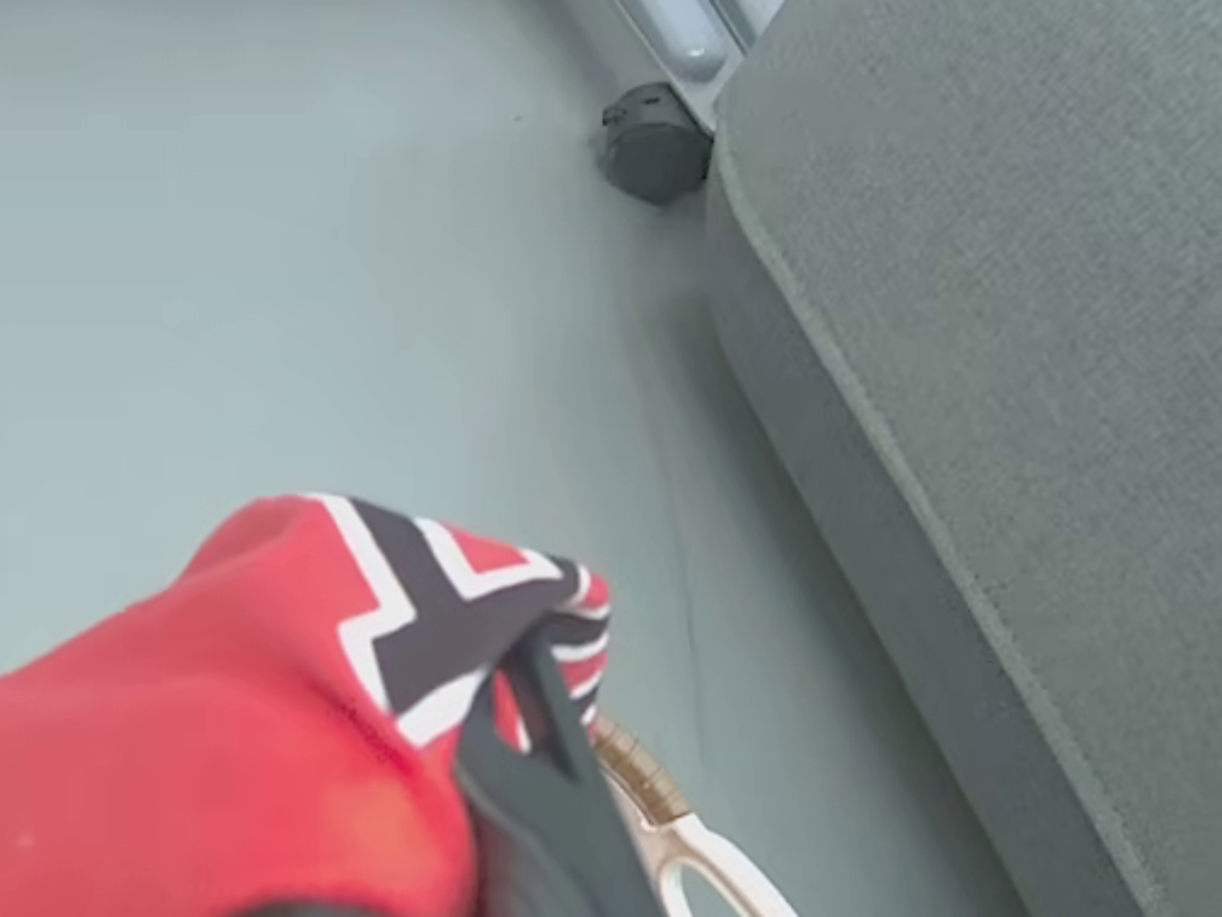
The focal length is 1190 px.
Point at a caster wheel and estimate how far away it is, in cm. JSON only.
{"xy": [649, 127], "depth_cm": 63.7}
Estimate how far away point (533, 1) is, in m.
0.712
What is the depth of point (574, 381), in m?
0.583
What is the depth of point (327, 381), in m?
0.531
